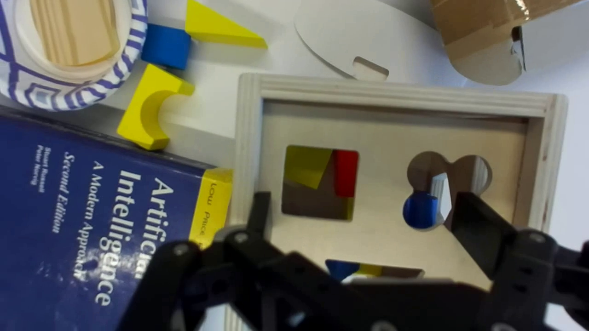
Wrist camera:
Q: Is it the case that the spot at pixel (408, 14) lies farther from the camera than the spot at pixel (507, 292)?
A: yes
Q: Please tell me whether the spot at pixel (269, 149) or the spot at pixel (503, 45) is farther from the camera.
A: The farther one is the spot at pixel (503, 45).
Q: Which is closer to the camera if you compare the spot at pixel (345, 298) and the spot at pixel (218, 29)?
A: The spot at pixel (345, 298), by the look of it.
